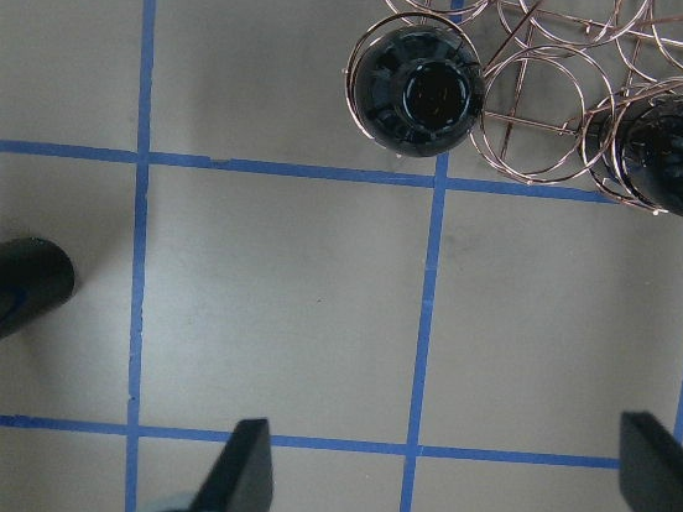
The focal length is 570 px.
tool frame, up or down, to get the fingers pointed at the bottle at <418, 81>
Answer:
up
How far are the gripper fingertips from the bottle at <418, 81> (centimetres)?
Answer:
11.9
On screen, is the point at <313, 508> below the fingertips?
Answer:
yes
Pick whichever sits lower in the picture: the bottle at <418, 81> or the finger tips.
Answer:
the finger tips
